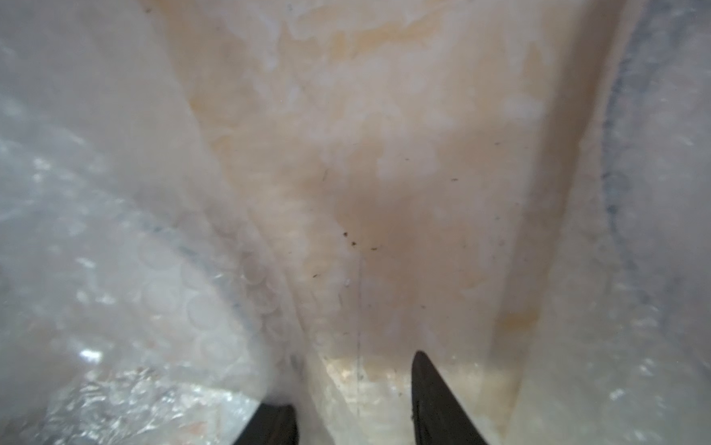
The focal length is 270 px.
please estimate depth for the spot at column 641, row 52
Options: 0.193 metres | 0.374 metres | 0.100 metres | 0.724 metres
0.100 metres
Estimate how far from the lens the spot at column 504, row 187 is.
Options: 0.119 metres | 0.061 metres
0.119 metres
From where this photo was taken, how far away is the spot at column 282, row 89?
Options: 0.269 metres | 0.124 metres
0.124 metres
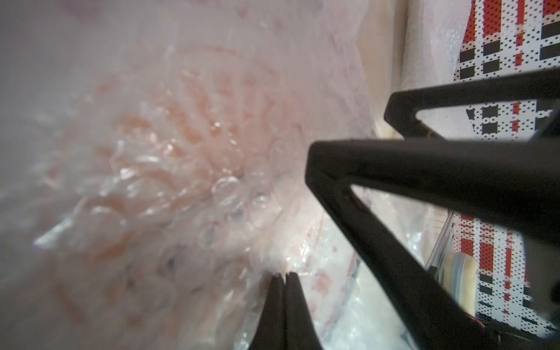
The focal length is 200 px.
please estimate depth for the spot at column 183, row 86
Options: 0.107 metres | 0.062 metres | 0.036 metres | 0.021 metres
0.062 metres
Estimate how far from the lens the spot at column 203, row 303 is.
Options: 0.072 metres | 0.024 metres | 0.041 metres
0.072 metres
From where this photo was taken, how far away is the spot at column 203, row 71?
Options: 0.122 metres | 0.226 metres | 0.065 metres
0.065 metres
